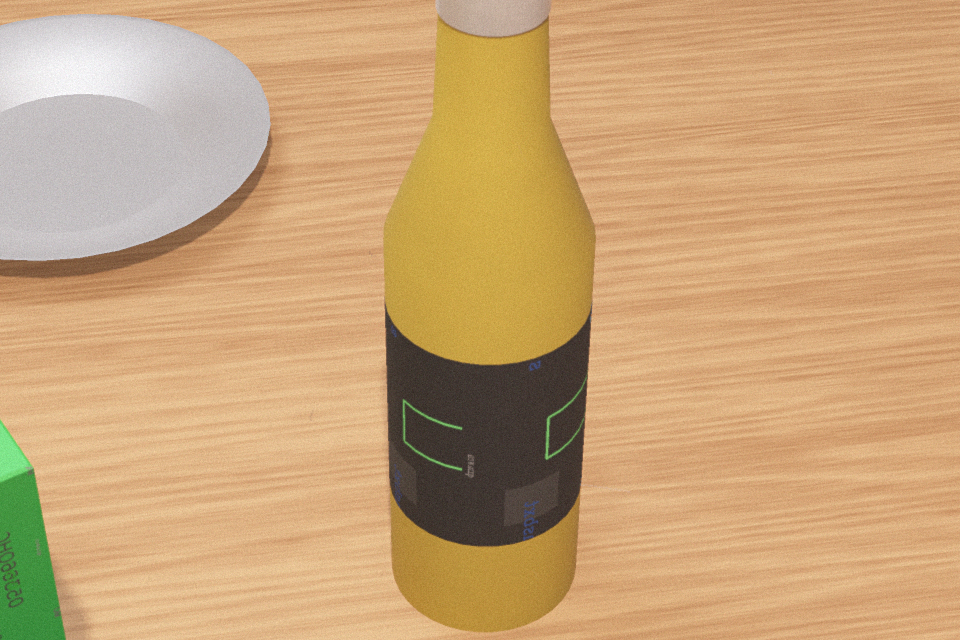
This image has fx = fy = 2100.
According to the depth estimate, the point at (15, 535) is 50.5 centimetres from the camera.
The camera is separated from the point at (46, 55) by 87.2 centimetres.
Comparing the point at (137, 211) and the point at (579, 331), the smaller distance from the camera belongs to the point at (579, 331).
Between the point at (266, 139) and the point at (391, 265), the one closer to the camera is the point at (391, 265).
